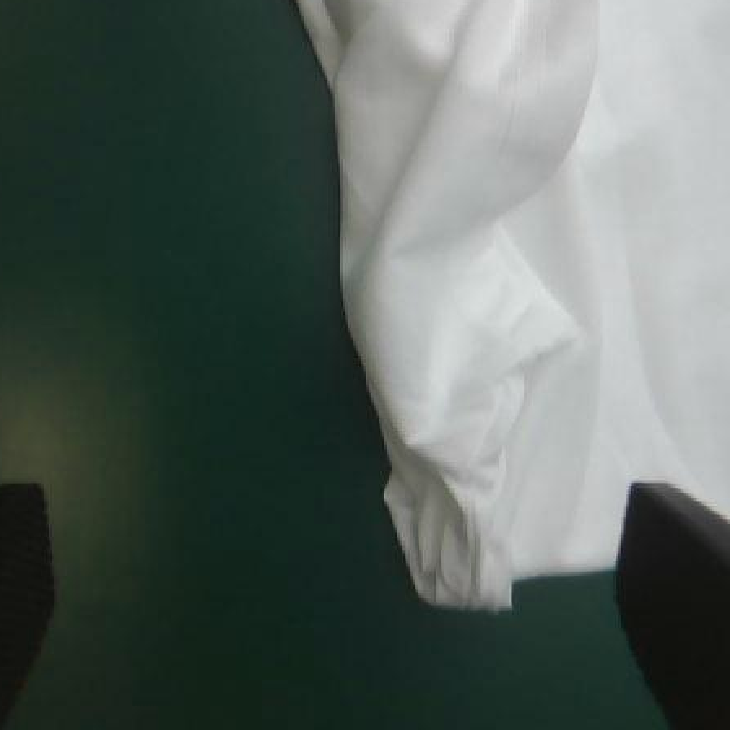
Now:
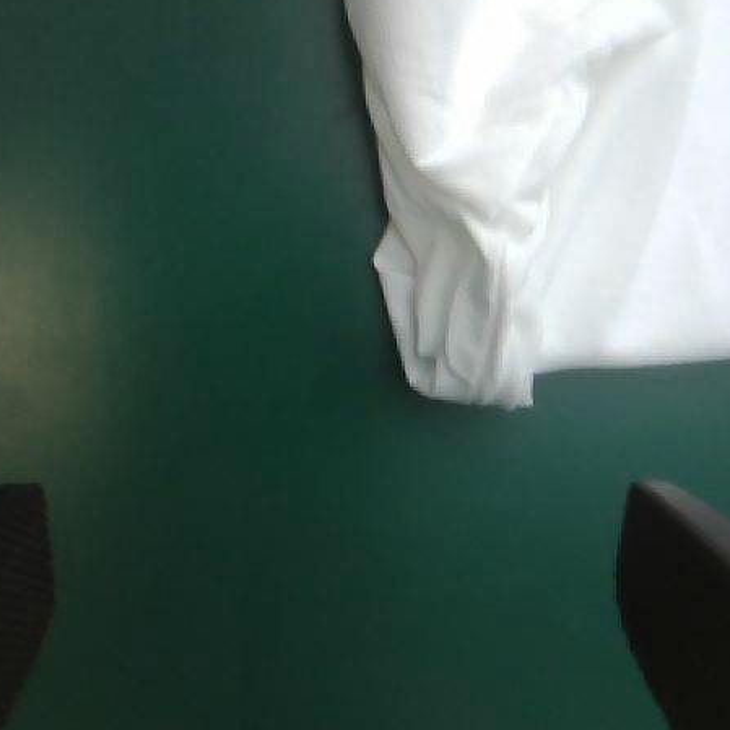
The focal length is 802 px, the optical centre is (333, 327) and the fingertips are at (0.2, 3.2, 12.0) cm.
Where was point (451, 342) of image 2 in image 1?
[444, 565]
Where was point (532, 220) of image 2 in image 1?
[492, 477]
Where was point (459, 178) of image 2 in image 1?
[436, 453]
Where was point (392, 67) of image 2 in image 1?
[384, 378]
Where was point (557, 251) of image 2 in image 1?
[515, 496]
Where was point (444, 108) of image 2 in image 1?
[422, 404]
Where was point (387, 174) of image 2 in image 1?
[387, 440]
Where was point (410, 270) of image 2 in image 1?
[411, 504]
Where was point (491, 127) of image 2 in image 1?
[456, 416]
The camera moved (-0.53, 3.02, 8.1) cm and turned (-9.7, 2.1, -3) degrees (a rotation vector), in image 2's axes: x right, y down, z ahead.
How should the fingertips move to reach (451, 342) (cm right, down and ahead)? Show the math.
Same point in image 1: (444, 565)
Lens distortion: small
Corrected for the turn = (444, 565) rotated by (9.7, -2.1, 3) degrees = (402, 427)
Shift in y = 427 - 342 = 85 px
Pixels from centre = 427 - 327 = 100 px
Depth = (focal length · move down - pixels from centre · move ahead) / shift = (802 · 3.02 - 100 · 8.1) / 85 = (2422.04 - 810) / 85 = 1612.04 / 85 = 19.0 cm
Right of the camera = (x - centre x) · depth / focal length = (451 - 333) · 19.0 / 802 = 2.8 cm
Down from the camera = (y - centre y) · depth / focal length = (342 - 327) · 19.0 / 802 = 0.4 cm
Offset = (right, down, depth) - fingertips = (2.8, 0.4, 19.0) - (0.2, 3.2, 12.0) = (2.6, -2.8, 7.0) cm
Is that point where the fingertips would close? no
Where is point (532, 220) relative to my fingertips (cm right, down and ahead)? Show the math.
Same point in image 1: (492, 477)
Lens distortion: small
Corrected for the turn = (492, 477) rotated by (9.7, -2.1, 3) degrees = (455, 346)
Shift in y = 346 - 220 = 126 px
Pixels from centre = 346 - 327 = 19 px
Depth = (focal length · move down - pixels from centre · move ahead) / shift = (802 · 3.02 - 19 · 8.1) / 126 = (2422.04 - 153.9) / 126 = 2268.14 / 126 = 18.0 cm
Right of the camera = (x - centre x) · depth / focal length = (532 - 333) · 18.0 / 802 = 4.5 cm
Down from the camera = (y - centre y) · depth / focal length = (220 - 327) · 18.0 / 802 = -2.4 cm
Offset = (right, down, depth) - fingertips = (4.5, -2.4, 18.0) - (0.2, 3.2, 12.0) = (4.3, -5.6, 6.0) cm
Is that point where the fingertips would close? no
